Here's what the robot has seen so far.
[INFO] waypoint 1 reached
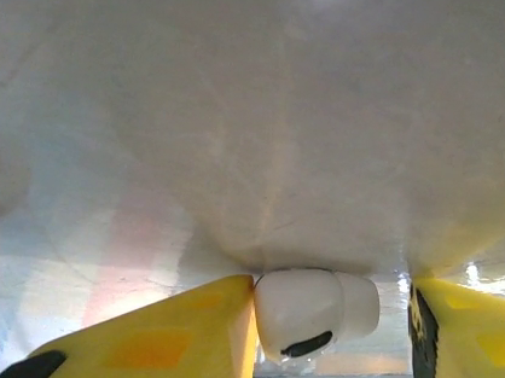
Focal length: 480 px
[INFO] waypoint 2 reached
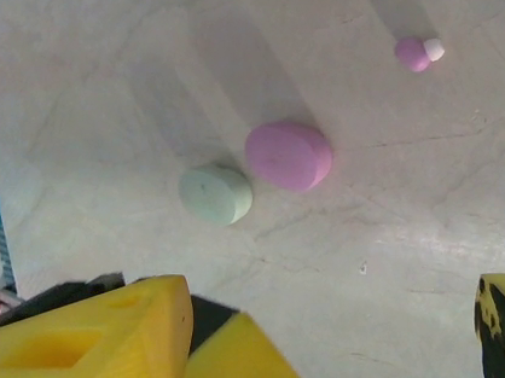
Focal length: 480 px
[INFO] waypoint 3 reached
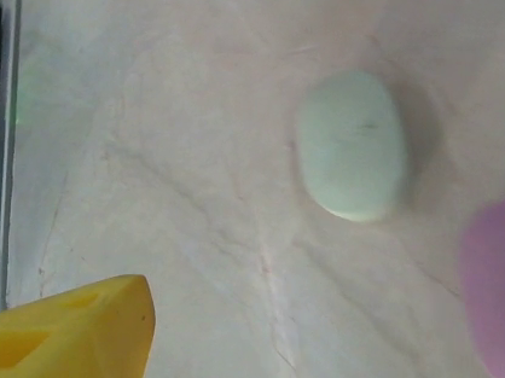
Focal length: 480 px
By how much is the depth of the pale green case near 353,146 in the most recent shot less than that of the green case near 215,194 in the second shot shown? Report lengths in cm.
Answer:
17.3 cm.
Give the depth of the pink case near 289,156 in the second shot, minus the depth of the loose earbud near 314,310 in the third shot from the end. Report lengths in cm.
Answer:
22.6 cm.
